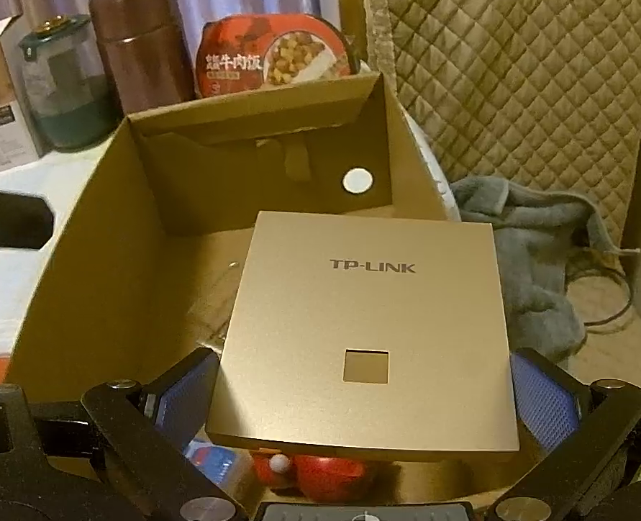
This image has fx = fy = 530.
Q1. In this picture, how far from the camera is the flat gold TP-LINK panel seen at (x=366, y=304)?
1. 128.1cm
2. 15.7cm
3. 31.6cm
4. 63.6cm
A1. 2.

Q2. From this vantage point, how far off is the box seen at (x=78, y=275)?
1. 17.5cm
2. 55.0cm
3. 31.0cm
4. 97.4cm
A2. 3.

Q3. What distance separates the quilted chair seen at (x=517, y=52) from the camera?
1. 31.6cm
2. 64.8cm
A3. 2.

Q4. Looking at this photo, what's the depth of pixel (x=542, y=417)?
1. 10.6cm
2. 21.4cm
A4. 1.

Q5. closest to cam between pixel (x=365, y=65) and pixel (x=450, y=341)?
1. pixel (x=450, y=341)
2. pixel (x=365, y=65)
A5. 1.

